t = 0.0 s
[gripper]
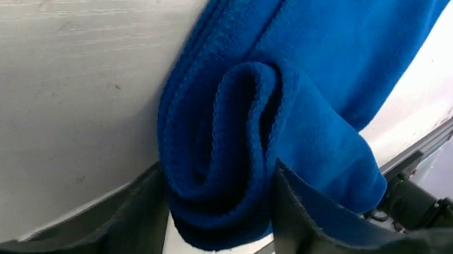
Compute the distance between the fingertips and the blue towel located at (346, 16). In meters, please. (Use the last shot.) About 0.093 meters from the blue towel located at (346, 16).
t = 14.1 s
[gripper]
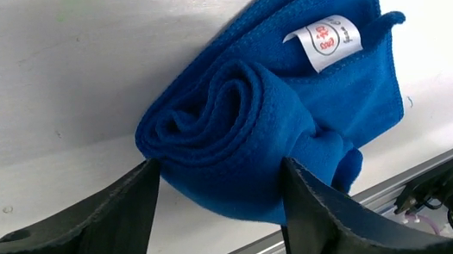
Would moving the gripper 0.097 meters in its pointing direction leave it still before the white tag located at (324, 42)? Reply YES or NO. NO
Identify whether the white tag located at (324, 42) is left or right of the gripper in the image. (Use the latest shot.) Pretty sure it's right.
